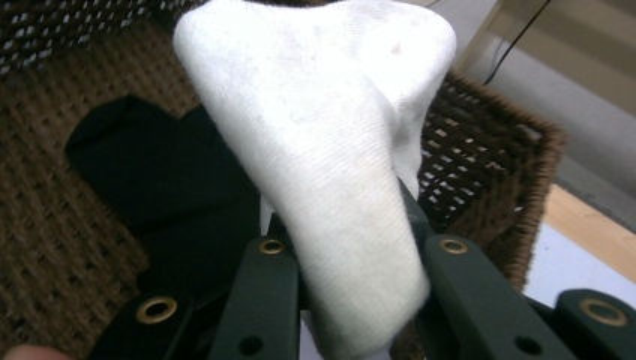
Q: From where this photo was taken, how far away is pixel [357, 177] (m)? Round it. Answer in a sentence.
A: The distance between the lens and pixel [357, 177] is 0.07 meters.
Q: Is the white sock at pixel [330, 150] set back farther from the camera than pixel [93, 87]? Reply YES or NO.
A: NO.
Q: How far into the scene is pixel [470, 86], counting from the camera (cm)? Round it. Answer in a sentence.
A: Pixel [470, 86] sits 20 centimeters from the camera.
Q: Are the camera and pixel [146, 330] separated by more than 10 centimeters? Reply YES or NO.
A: NO.
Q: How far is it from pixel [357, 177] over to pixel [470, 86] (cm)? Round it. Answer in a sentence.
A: The segment joining pixel [357, 177] and pixel [470, 86] has a length of 17 centimeters.
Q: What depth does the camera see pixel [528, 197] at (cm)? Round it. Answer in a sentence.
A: In camera coordinates, pixel [528, 197] has a depth of 17 centimeters.
